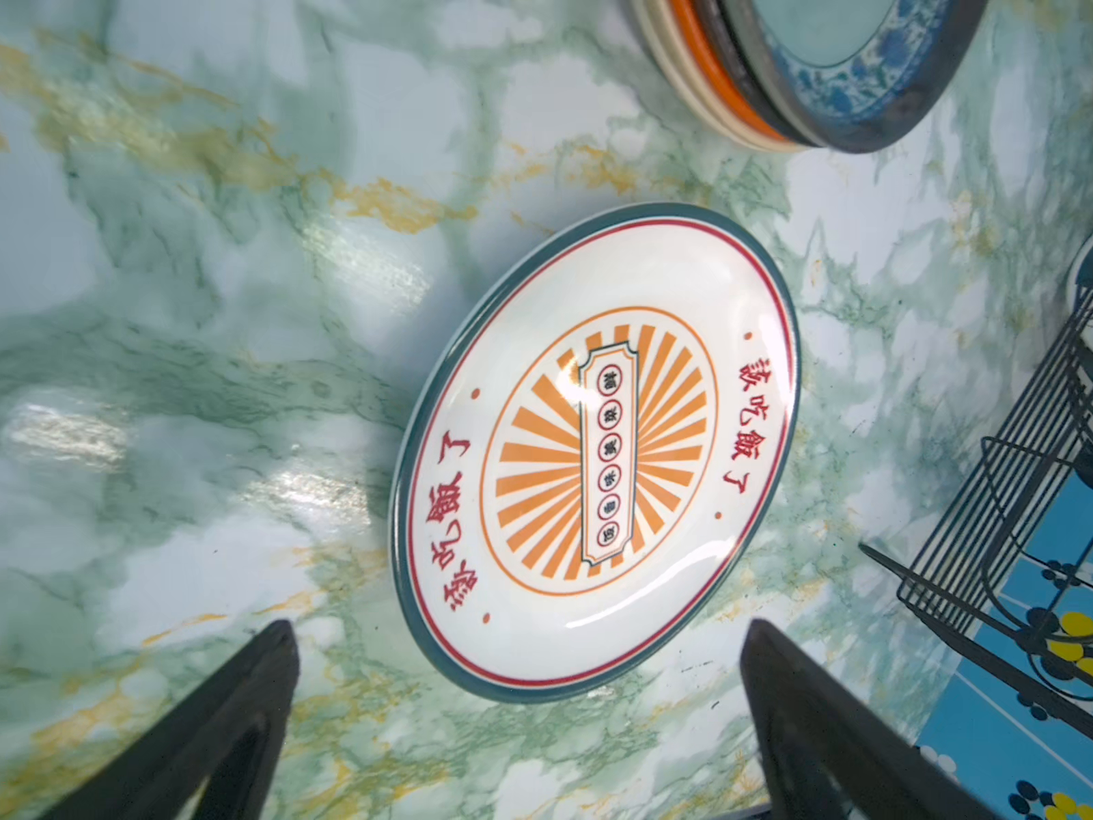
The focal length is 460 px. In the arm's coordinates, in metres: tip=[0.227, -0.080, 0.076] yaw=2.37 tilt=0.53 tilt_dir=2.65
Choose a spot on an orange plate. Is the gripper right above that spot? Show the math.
Orange plate: at (704, 55)
Where the gripper would land: (427, 515)
Error right in the picture ≈ 0.070 m
Error up in the picture ≈ 0.114 m
Picture right, in the arm's axes = (cos(yaw), sin(yaw)) = (cos(2.37), sin(2.37)) = (-0.717, 0.697)
Picture up, in the arm's axes = (-sin(yaw), cos(yaw)) = (-0.697, -0.717)
Move = error right × picture right + error up × picture up = 0.070 × (-0.717, 0.697) + 0.114 × (-0.697, -0.717) = (-0.130, -0.033) m
New position = tip + move = (0.227, -0.080) + (-0.130, -0.033) = (0.097, -0.113) m
Distance to move = √((-0.130)² + (-0.033)²) = 0.134 m
Lined up (within 0.02 m)? 0.134 ≥ 0.02, so no
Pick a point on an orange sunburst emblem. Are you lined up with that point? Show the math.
Orange sunburst emblem: at (604, 431)
Where the gripper would land: (427, 515)
Error right in the picture ≈ 0.072 m
Error up in the picture ≈ 0.008 m
Picture right, in the arm's axes = (cos(yaw), sin(yaw)) = (cos(2.37), sin(2.37)) = (-0.717, 0.697)
Picture up, in the arm's axes = (-sin(yaw), cos(yaw)) = (-0.697, -0.717)
Move = error right × picture right + error up × picture up = 0.072 × (-0.717, 0.697) + 0.008 × (-0.697, -0.717) = (-0.057, 0.044) m
New position = tip + move = (0.227, -0.080) + (-0.057, 0.044) = (0.170, -0.036) m
Distance to move = √((-0.057)² + 0.044²) = 0.072 m
Lined up (within 0.02 m)? 0.072 ≥ 0.02, so no
